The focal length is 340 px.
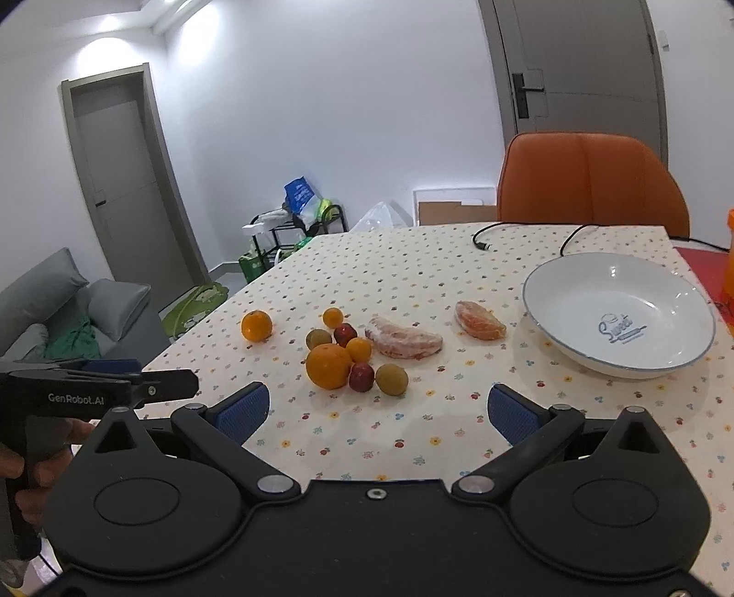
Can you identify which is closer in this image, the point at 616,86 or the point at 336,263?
the point at 336,263

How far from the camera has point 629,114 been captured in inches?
43.83

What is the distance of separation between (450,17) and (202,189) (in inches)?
87.95

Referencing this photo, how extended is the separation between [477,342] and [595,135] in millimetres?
658

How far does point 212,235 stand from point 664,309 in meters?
3.012

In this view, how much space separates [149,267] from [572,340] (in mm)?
2891

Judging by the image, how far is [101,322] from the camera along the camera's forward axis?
1.374 meters

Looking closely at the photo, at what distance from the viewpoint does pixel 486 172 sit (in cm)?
162.4

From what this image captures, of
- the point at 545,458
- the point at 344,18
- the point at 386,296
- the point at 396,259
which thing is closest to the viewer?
the point at 545,458

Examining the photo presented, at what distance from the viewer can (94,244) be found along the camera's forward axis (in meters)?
1.801

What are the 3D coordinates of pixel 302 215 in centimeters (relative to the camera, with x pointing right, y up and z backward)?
(-43.7, 51.8, -192.7)

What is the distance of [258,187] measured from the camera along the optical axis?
222.9 centimetres

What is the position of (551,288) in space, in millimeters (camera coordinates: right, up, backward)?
(185, 17, -331)

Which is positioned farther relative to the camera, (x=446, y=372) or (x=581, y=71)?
(x=581, y=71)

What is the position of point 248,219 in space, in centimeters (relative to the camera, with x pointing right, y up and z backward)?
(-97.7, 64.5, -241.7)

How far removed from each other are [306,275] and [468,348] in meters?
0.320

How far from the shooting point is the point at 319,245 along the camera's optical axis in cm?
66.2

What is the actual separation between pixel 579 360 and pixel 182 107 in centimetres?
301.7

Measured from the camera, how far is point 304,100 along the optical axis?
5.773 ft

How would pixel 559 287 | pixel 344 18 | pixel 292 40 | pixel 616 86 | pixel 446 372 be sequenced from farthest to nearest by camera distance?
pixel 292 40 → pixel 344 18 → pixel 616 86 → pixel 559 287 → pixel 446 372

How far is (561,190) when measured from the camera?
62.5cm

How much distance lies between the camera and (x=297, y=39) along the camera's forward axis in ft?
5.078

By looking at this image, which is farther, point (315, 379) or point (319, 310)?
point (319, 310)
